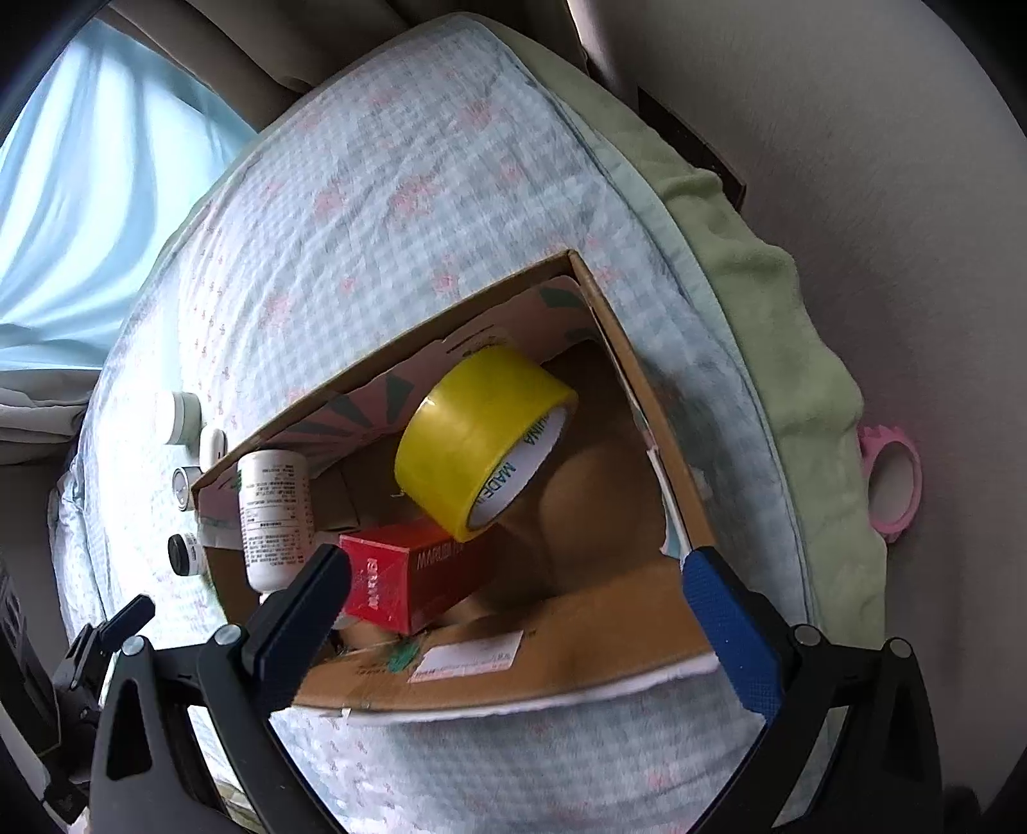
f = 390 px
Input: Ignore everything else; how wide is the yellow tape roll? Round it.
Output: roughly 8 centimeters
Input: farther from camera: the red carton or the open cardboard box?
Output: the red carton
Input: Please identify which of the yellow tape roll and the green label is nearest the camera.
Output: the yellow tape roll
